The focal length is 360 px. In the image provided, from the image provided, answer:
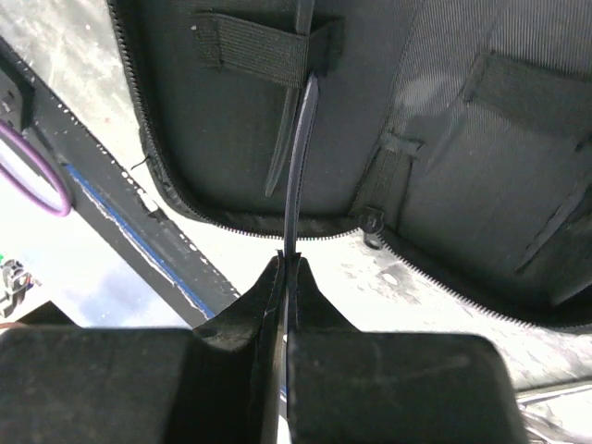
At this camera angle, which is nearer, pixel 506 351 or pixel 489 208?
pixel 489 208

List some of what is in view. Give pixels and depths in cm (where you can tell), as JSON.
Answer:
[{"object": "thin black hair clip", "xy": [299, 157], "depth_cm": 12.1}, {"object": "elastic strap", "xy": [245, 46]}]

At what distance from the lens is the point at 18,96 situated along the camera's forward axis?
0.261 metres

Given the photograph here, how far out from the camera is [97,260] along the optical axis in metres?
0.404

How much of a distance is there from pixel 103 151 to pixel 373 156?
212 mm

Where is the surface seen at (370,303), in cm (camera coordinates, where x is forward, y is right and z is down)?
(21.4, 4.0, 4.9)

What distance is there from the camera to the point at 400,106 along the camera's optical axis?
13.6 cm

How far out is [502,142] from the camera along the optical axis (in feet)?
0.412

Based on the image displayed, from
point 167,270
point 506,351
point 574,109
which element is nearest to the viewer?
point 574,109

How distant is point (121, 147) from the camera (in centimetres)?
25.1

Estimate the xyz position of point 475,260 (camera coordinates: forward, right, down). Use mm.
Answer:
(154, 74, 17)

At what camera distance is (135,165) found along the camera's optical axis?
25.5cm

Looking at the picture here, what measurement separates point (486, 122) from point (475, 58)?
0.022 meters

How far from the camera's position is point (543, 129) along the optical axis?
4.58 inches

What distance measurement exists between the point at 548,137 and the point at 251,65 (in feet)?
0.334

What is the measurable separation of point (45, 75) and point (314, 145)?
21.9 centimetres

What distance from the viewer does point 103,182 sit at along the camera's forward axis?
29.2cm

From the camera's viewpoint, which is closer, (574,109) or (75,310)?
(574,109)
